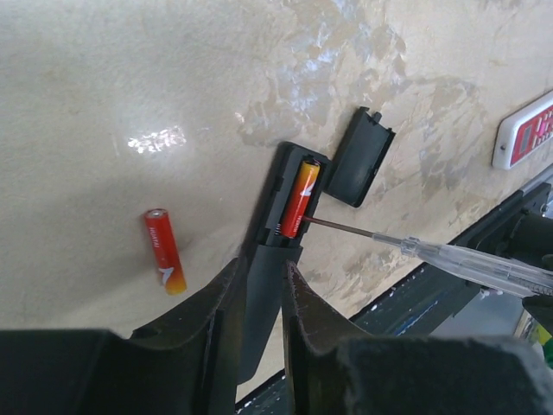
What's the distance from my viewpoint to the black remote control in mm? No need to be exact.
195 millimetres
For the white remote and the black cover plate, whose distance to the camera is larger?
The white remote
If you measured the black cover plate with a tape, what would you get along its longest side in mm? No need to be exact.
60 millimetres
